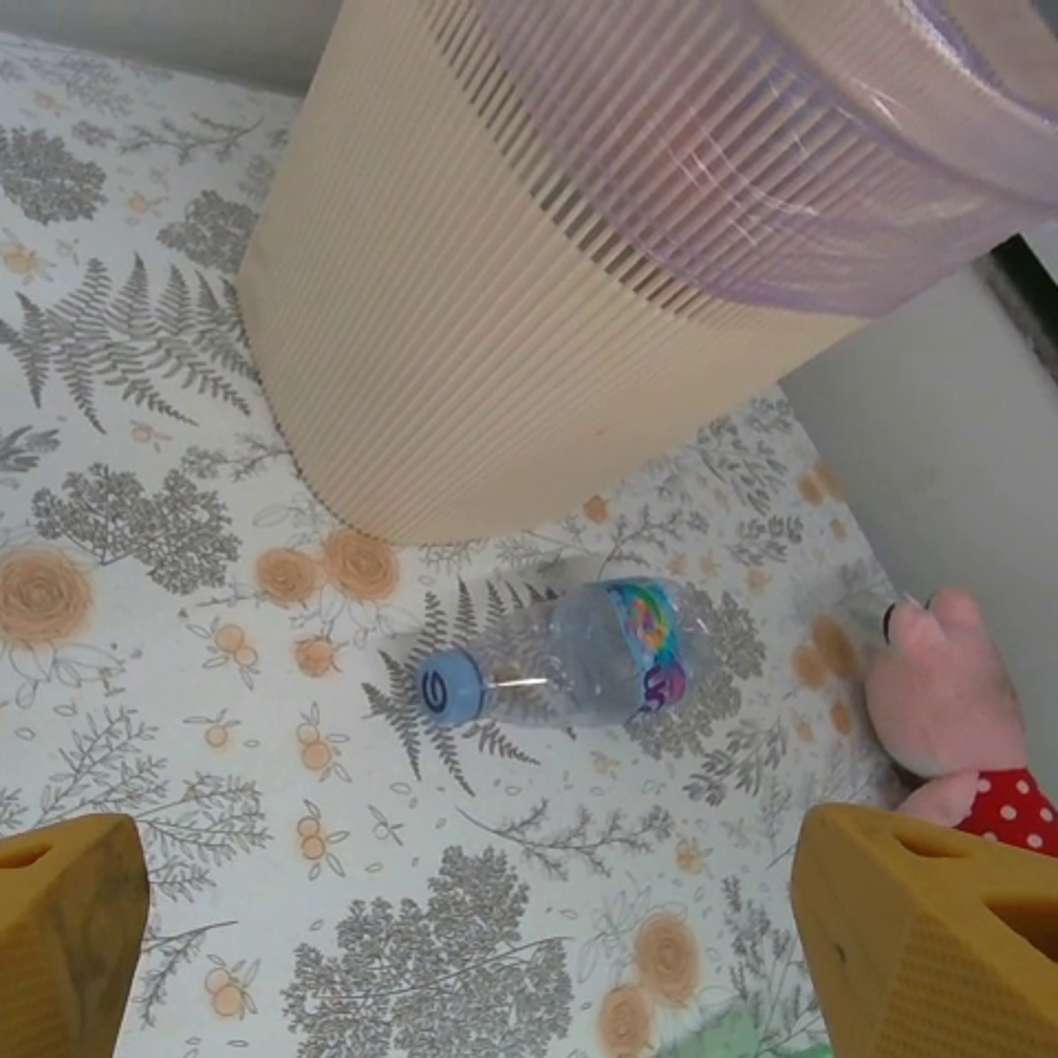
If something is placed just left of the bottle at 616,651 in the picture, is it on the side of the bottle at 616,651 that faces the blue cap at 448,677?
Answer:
yes
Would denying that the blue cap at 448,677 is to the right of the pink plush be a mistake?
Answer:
no
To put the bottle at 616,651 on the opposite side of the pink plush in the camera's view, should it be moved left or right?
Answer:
right
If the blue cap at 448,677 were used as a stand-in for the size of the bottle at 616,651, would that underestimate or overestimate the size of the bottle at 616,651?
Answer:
underestimate
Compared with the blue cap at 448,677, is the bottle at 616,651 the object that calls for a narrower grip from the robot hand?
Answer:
no
